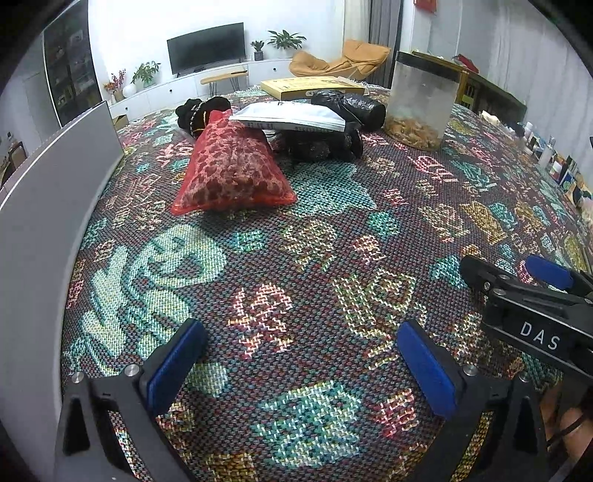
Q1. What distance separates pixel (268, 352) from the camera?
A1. That's 103 mm.

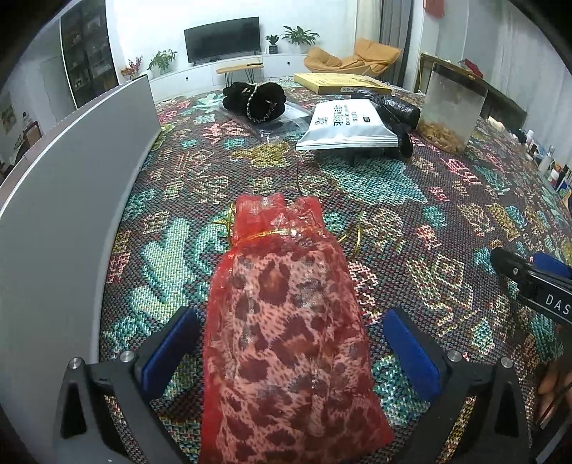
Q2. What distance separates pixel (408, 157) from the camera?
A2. That's 200 mm.

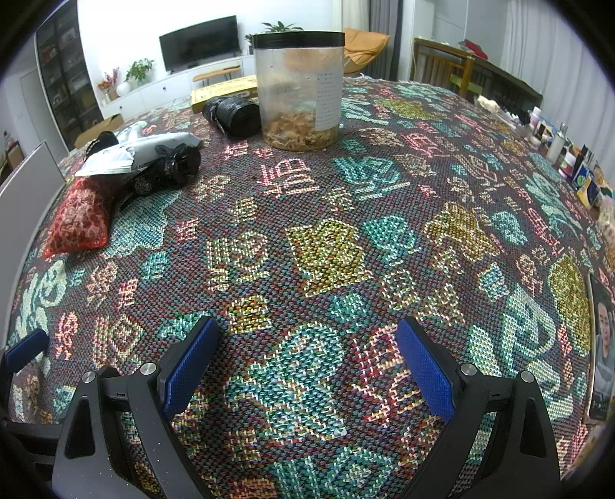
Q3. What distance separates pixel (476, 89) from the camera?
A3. That's 1202 mm.

